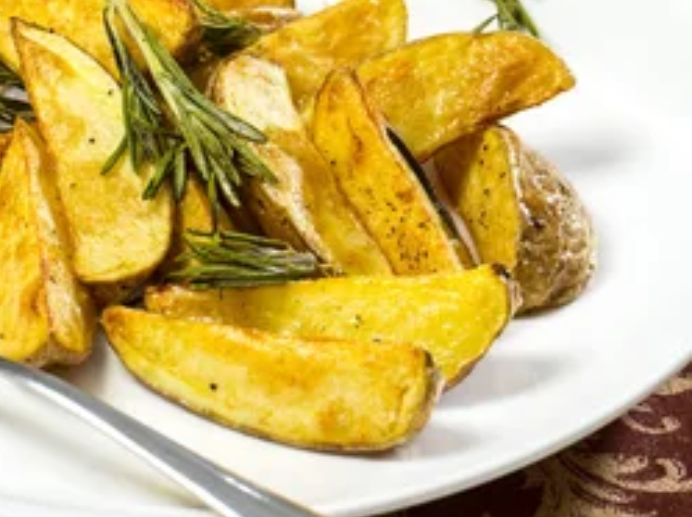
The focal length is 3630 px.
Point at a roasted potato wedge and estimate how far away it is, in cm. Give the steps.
Pixel: (365, 312)
Opposite edges: (145, 301), (512, 315)
Apparent span = sqrt((512 - 145)^2 + (315 - 301)^2) = 367 px
Physical span ≈ 7.8 cm
Distance = focal length * physical span / apparent span = 3630 * 7.8 / 367 = 77.1 cm
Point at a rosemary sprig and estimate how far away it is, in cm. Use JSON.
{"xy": [173, 109], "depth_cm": 82.4}
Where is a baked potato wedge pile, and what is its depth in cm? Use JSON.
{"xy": [226, 187], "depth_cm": 80.5}
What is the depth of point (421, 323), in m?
0.772
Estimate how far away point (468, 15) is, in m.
0.930
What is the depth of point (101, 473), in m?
0.774
